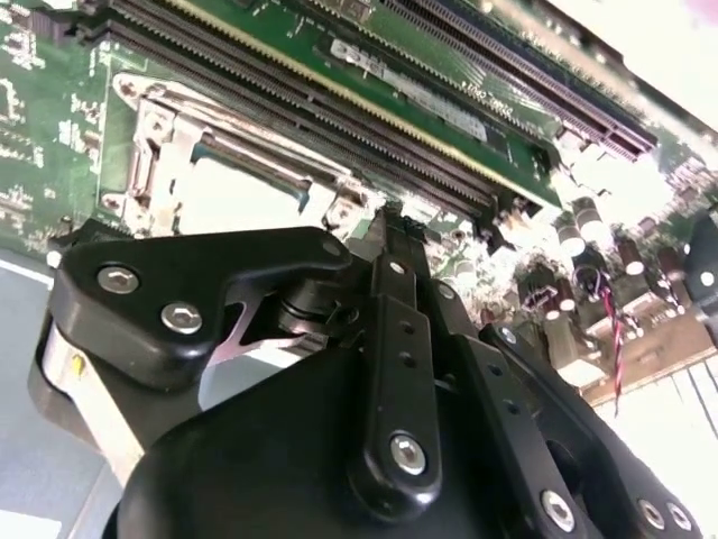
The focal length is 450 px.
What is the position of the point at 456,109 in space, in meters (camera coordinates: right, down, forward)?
(0.027, -0.044, 0.123)

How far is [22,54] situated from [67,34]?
0.124ft

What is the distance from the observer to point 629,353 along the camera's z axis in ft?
0.59

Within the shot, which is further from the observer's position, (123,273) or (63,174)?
(63,174)

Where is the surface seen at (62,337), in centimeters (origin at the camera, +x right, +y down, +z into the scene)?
(-4.8, 1.1, 7.2)

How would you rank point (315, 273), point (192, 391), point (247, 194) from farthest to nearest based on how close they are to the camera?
point (247, 194)
point (315, 273)
point (192, 391)

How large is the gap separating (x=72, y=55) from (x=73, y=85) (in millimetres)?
11

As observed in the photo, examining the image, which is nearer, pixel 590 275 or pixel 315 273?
pixel 315 273

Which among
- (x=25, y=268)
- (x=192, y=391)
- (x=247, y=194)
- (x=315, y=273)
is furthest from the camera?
(x=25, y=268)

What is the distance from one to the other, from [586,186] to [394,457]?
12.8 cm

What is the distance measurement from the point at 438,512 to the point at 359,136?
11.3cm

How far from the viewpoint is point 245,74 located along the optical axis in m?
0.13

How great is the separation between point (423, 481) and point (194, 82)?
13.1 centimetres

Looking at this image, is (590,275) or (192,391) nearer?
(192,391)

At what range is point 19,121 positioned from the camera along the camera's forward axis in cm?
15.8

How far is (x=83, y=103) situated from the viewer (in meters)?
0.15

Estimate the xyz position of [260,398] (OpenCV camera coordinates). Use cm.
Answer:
(-1.5, 2.0, 6.9)

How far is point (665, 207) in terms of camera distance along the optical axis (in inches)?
6.02

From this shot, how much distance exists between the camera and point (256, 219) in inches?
6.64

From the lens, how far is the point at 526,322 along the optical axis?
20.6 centimetres

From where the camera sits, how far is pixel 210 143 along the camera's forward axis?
5.86 inches

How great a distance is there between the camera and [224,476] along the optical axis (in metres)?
0.06

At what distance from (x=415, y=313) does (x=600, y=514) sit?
1.96 inches
